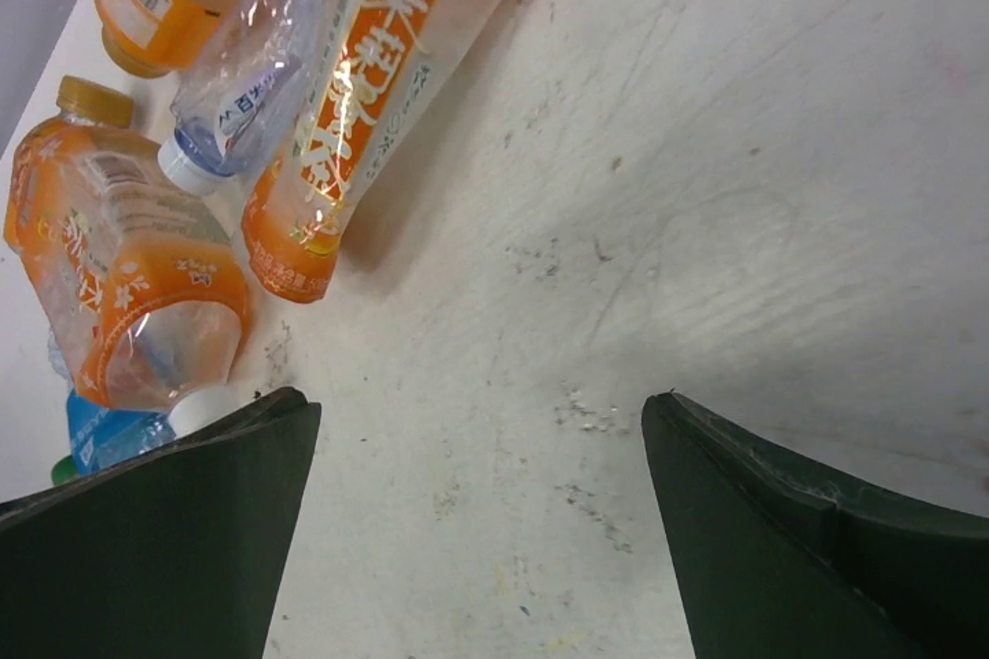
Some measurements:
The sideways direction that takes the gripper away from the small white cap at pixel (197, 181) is right.
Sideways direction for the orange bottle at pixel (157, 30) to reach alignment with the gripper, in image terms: right.
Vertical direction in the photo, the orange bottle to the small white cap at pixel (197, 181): down.
